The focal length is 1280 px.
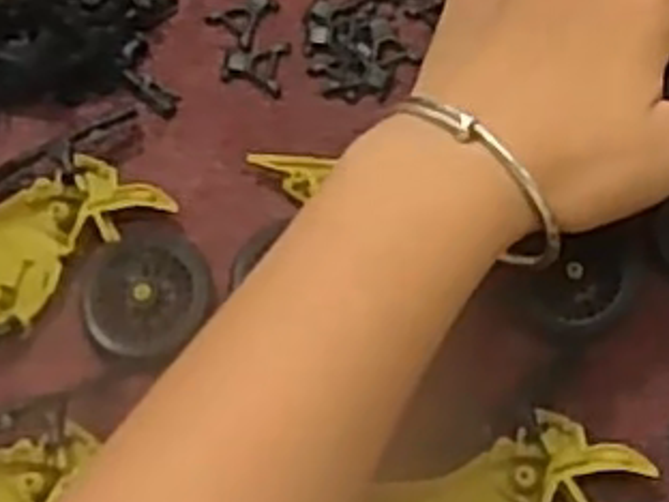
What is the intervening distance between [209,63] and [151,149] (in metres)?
0.035

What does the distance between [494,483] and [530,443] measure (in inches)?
0.58

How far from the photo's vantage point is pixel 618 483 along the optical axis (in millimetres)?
350

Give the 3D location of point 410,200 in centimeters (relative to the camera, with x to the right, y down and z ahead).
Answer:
(1.8, -1.2, 30.7)

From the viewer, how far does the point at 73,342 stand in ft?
1.309

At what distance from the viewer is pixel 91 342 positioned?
1.305 ft

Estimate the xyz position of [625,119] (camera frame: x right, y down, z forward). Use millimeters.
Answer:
(76, -34, 328)

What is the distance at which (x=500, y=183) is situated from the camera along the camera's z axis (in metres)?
0.317

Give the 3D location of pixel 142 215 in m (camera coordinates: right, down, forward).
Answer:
(-0.057, -0.012, 0.408)

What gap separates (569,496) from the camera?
351 mm

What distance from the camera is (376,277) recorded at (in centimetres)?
29.7

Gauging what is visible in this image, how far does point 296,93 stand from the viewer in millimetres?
423

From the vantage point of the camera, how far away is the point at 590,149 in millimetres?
325

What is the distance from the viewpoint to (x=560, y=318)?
14.44 inches

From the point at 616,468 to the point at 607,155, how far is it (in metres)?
0.088
